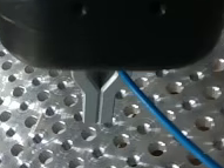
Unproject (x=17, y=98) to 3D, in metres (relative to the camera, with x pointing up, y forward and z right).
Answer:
(-0.009, 0.235, -0.064)

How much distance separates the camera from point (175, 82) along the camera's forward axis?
0.22m

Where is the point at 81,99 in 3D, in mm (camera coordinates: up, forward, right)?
(-10, 223, -19)

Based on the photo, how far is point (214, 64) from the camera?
0.22 meters

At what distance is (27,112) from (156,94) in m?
0.08

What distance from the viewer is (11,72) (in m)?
0.25

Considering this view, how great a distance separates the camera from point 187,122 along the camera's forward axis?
0.658 ft

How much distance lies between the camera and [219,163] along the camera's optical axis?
7.28 inches

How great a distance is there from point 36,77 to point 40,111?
0.03 meters

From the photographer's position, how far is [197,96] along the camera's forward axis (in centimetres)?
20.8

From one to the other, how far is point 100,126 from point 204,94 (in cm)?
6.1

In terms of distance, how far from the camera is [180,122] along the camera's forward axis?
0.20 m

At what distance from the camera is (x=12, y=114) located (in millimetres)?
228

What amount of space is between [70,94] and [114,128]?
0.04 m

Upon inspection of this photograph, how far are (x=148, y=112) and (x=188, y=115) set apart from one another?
0.02m

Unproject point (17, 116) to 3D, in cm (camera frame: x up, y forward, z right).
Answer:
(-2.1, 22.5, -6.1)

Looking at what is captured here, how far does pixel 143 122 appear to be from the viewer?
0.672ft
